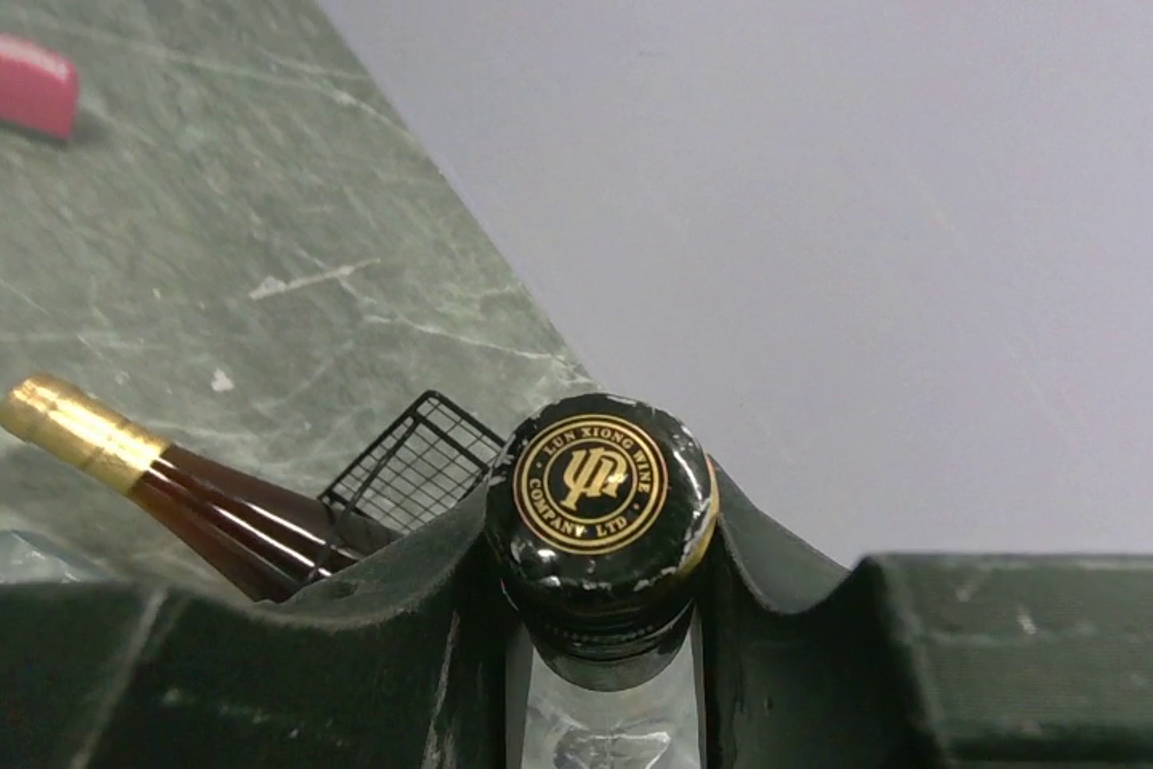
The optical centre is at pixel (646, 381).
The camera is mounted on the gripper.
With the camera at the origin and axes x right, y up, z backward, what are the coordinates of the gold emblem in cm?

[-0.8, -1.5, -9.8]

